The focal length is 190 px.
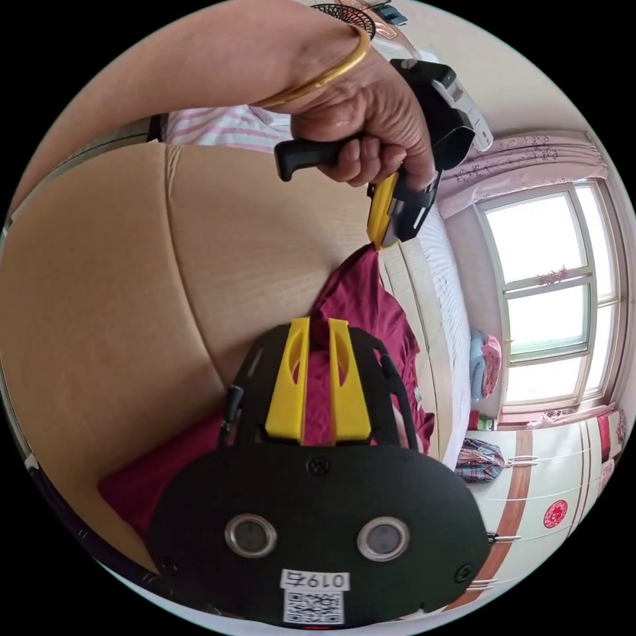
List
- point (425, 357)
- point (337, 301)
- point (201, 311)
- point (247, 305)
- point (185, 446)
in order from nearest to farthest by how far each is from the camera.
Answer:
point (185, 446)
point (201, 311)
point (247, 305)
point (337, 301)
point (425, 357)

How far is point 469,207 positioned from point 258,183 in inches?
90.55

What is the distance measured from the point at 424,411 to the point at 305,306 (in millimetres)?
521

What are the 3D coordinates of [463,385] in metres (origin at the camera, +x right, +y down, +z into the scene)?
(1.205, 0.527, 1.208)

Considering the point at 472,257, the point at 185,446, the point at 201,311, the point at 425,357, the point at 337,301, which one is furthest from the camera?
the point at 472,257

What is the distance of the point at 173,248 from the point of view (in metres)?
0.133

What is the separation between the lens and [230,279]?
0.554 ft

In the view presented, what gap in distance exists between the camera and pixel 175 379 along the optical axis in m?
0.124

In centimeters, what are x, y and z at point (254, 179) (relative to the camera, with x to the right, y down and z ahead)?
(-8.3, -18.7, 19.7)

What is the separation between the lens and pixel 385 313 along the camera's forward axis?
1.119 ft

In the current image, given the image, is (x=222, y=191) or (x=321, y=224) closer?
(x=222, y=191)

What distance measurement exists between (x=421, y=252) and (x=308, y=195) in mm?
576

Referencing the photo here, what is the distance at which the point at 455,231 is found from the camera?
5.180ft

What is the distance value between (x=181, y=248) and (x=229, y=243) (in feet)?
0.165

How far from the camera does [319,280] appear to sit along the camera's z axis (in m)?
0.249

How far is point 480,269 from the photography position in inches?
61.37

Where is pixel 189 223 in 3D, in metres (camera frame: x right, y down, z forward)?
(-0.126, -0.096, 0.143)

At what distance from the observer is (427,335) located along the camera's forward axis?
1.787ft

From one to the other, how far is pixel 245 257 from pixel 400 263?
431mm

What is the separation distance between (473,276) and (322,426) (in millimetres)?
2356

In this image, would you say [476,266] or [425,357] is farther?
[476,266]

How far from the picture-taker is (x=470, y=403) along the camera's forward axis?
5.250ft

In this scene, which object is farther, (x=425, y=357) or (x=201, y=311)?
(x=425, y=357)
